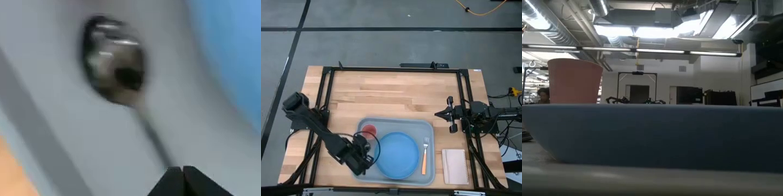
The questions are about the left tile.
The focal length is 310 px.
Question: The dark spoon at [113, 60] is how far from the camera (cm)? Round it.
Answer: 19 cm

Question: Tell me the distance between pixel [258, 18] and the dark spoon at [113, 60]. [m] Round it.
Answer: 0.09 m

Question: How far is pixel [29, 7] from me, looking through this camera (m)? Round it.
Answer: 0.18 m

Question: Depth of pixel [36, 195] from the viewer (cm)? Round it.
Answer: 20 cm

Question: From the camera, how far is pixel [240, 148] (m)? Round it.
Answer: 0.20 m

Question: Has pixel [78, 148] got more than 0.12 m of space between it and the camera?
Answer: yep

